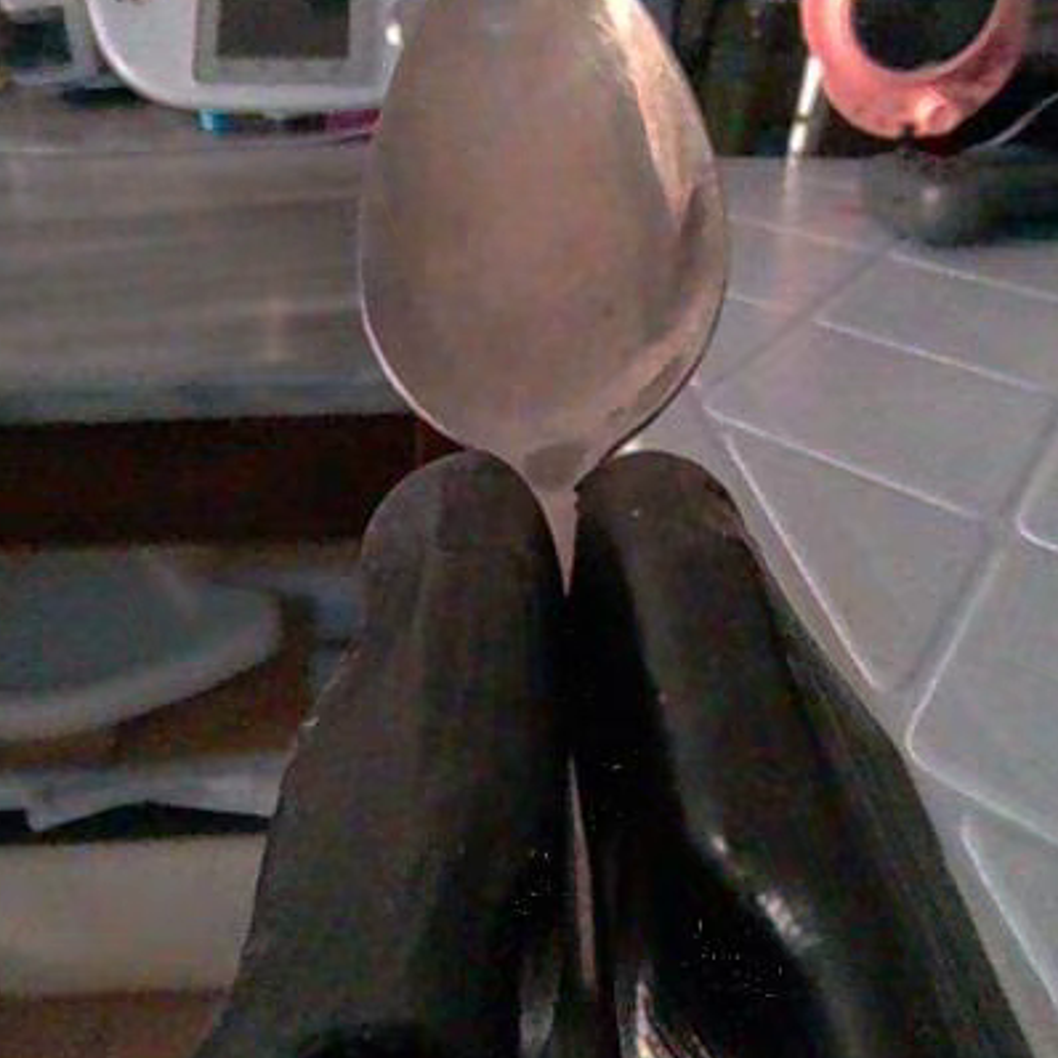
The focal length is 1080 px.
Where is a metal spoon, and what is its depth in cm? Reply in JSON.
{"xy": [540, 198], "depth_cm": 12.1}
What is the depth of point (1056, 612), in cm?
23.9
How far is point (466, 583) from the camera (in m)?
0.073
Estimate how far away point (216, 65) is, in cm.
70.7
